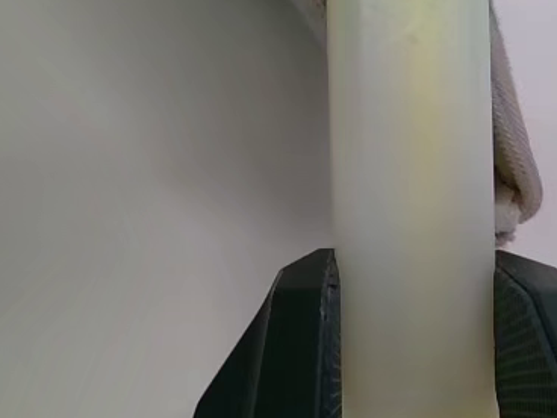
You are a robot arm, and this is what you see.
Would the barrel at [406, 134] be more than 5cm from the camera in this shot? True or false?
True.
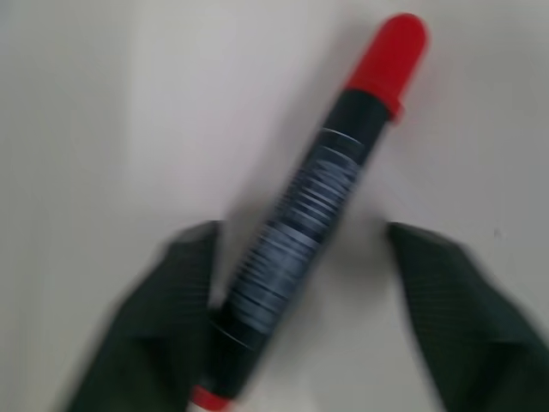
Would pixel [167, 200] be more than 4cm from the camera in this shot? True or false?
True.
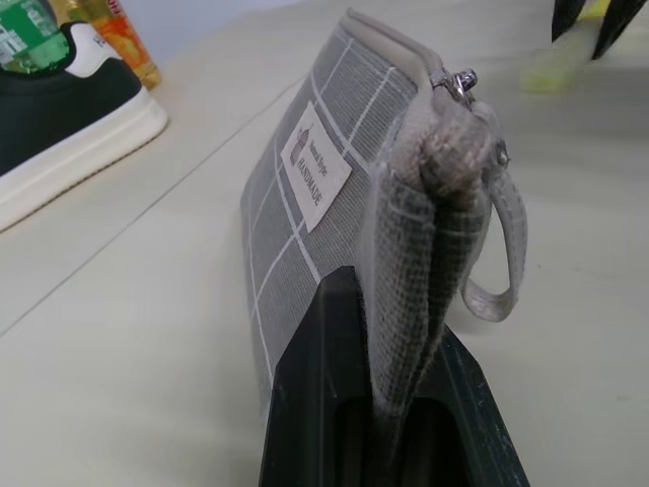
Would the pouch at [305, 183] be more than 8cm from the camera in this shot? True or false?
True.
